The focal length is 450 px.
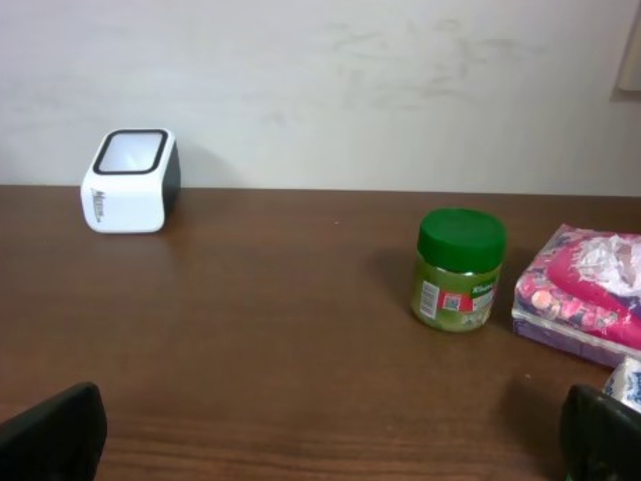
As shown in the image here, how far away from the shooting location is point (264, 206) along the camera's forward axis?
0.579 m

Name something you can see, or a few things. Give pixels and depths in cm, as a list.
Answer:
- green-lidded jar [458,270]: 33.2 cm

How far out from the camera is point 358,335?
1.192 feet

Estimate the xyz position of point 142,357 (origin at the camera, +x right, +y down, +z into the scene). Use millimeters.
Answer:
(-135, 89, 343)

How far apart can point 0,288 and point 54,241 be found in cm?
9.2

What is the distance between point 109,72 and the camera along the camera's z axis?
0.572 meters

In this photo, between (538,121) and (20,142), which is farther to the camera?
(20,142)

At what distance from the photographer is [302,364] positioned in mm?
336

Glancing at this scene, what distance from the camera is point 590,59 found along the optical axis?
20.93 inches

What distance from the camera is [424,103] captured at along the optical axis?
22.48 inches

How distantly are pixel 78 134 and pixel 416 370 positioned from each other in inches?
21.37

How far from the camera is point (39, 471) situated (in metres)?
0.077

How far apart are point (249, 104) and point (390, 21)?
0.655 ft

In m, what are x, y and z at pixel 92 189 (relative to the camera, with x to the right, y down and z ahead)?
(-0.249, -0.055, 0.494)

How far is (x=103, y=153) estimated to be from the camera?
1.754ft

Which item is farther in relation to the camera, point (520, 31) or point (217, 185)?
point (217, 185)

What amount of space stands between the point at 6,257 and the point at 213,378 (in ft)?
0.989

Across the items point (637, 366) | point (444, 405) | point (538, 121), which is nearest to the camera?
point (637, 366)
